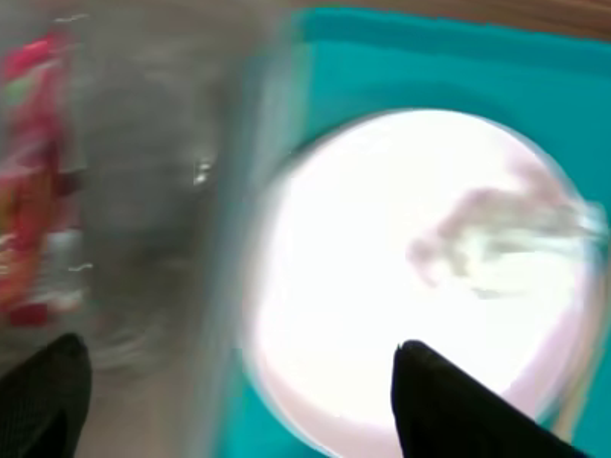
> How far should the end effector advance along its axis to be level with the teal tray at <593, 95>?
The forward distance from the fingertips along the approach axis to the teal tray at <593, 95> is 19.4 cm.
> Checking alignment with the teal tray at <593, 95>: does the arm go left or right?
Relative to my fingers, the teal tray at <593, 95> is on my right.
